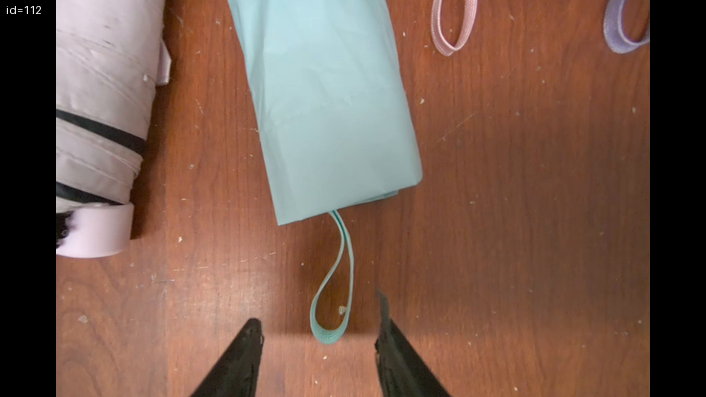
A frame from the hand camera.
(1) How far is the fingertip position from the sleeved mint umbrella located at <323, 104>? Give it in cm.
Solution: 9.0cm.
